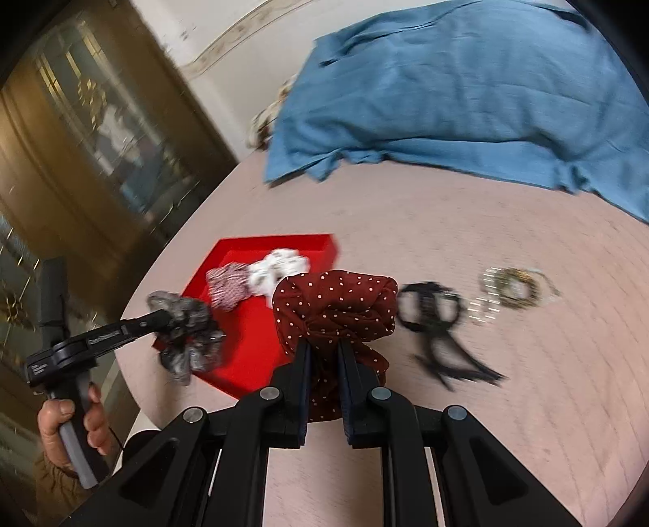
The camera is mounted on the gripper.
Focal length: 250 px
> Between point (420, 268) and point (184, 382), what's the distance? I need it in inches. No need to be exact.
Straight line: 13 in.
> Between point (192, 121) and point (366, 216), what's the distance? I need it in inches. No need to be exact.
Straight line: 42 in.
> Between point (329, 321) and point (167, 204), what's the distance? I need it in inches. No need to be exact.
Straight line: 44 in.
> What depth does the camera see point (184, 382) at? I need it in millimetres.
Looks like 250 mm.
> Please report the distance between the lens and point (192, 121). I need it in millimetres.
Looks like 894 mm.
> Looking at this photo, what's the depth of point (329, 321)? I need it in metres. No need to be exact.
0.13 m or so.
